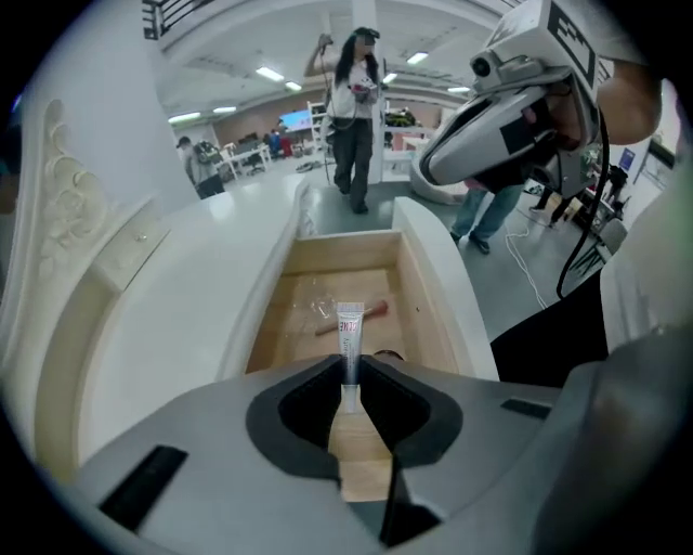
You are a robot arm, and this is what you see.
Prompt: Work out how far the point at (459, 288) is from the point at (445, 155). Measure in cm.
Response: 12.2 centimetres.

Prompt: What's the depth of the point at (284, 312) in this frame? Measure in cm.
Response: 26.6 centimetres.

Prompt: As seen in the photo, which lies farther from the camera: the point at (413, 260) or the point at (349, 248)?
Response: The point at (349, 248).

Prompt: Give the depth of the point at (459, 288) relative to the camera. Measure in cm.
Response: 14.7 centimetres.

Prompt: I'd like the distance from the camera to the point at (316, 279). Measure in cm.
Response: 30.8 centimetres.

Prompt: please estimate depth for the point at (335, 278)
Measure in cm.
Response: 30.6 centimetres.

